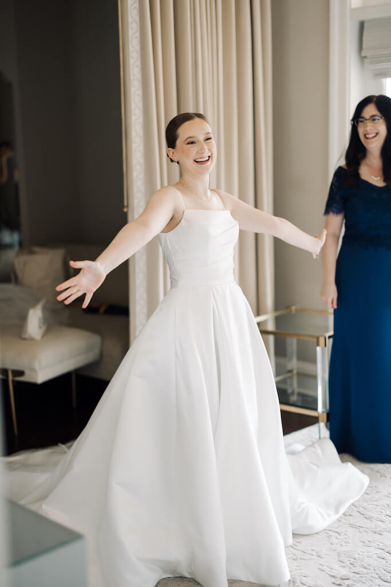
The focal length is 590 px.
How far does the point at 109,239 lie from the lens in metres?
4.02

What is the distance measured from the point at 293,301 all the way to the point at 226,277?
2.07 metres

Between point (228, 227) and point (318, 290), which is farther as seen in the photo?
point (318, 290)

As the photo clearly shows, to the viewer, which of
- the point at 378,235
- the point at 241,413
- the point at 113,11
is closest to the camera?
the point at 241,413

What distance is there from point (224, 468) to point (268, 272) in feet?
6.82

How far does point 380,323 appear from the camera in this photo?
2.87m

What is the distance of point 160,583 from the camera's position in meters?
1.93

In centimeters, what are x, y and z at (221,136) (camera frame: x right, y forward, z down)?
(15, 343, -91)

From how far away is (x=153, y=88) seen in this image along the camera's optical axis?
9.70ft

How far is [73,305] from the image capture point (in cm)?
394

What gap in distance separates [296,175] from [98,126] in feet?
4.46

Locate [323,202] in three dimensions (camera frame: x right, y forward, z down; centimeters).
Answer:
(85, 390, -60)

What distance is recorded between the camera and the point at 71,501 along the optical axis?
6.72ft

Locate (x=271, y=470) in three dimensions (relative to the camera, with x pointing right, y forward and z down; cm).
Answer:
(27, 208, 62)

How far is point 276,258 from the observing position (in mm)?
4160

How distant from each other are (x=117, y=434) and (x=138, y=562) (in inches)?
15.6

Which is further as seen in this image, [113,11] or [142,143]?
[113,11]

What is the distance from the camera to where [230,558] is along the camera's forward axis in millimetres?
1924

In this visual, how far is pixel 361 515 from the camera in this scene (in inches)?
94.7

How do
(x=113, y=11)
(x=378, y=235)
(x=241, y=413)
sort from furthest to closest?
(x=113, y=11) → (x=378, y=235) → (x=241, y=413)

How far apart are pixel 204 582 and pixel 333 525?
0.71 meters

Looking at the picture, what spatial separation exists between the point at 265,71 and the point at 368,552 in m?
2.87

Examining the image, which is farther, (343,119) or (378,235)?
(343,119)
